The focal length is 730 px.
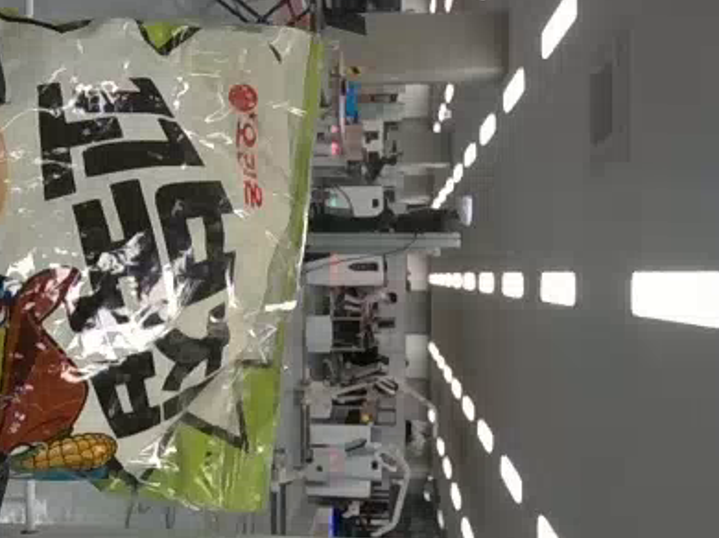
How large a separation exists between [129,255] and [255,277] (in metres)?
0.044

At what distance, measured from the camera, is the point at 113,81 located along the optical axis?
0.691 feet

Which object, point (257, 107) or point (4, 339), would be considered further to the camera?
point (257, 107)

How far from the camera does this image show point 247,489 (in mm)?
248

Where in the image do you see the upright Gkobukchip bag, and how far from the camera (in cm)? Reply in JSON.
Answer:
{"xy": [135, 223], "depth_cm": 20.6}

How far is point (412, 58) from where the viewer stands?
6265mm

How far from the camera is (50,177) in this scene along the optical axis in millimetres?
193

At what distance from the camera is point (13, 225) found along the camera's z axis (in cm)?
18.6

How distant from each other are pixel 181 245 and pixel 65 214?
3.5 centimetres

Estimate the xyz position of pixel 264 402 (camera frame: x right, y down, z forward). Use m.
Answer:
(-0.034, 0.047, 0.255)

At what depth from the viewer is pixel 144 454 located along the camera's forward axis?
0.714 ft

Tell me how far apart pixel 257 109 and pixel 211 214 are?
0.042m

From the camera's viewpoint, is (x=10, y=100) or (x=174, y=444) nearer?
(x=10, y=100)

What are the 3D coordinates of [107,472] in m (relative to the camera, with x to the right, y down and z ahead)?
(-0.076, 0.061, 0.211)

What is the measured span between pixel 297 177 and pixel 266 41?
0.158 feet

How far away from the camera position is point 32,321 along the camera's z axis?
18.8 cm

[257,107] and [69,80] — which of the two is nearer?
[69,80]

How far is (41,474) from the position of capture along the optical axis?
0.202 meters
